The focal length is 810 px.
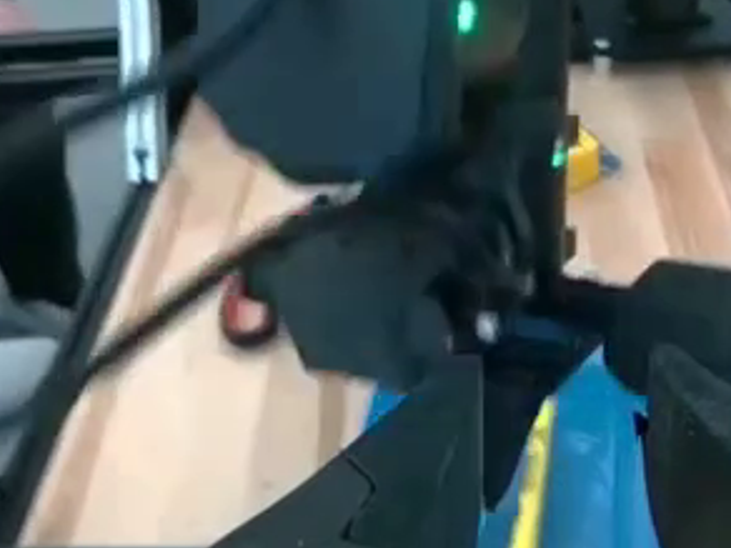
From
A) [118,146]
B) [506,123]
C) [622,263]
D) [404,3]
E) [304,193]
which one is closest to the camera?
[404,3]

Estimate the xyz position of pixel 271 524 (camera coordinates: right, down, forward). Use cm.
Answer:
(-0.7, 1.9, 6.3)

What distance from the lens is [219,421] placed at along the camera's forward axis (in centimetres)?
42.0

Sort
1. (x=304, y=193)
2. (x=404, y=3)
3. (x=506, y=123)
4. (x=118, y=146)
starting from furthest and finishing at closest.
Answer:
(x=118, y=146)
(x=304, y=193)
(x=506, y=123)
(x=404, y=3)

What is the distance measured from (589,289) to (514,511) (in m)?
0.14

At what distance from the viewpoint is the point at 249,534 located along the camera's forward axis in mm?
63

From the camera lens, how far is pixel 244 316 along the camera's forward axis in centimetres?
46.2

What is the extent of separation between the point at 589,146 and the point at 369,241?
1.035 feet

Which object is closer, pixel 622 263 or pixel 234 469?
pixel 234 469

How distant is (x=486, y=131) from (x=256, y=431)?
0.24 meters

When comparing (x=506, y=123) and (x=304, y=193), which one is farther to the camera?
(x=304, y=193)

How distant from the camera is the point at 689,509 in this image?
0.268ft

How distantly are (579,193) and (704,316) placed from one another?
290 millimetres

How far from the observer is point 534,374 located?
0.833ft

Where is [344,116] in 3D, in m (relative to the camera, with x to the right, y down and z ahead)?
(-0.004, -0.034, 0.175)

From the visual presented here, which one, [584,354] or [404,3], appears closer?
[404,3]

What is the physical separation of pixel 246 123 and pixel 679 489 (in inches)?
5.16

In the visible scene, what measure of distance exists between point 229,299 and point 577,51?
325mm

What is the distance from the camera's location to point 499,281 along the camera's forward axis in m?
0.21

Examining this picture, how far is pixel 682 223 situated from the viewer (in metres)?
0.47

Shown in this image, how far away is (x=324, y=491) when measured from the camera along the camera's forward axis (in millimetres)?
68

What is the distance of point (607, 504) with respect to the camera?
0.35 metres

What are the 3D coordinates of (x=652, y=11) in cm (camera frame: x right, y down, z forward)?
(21.0, -19.3, 56.8)
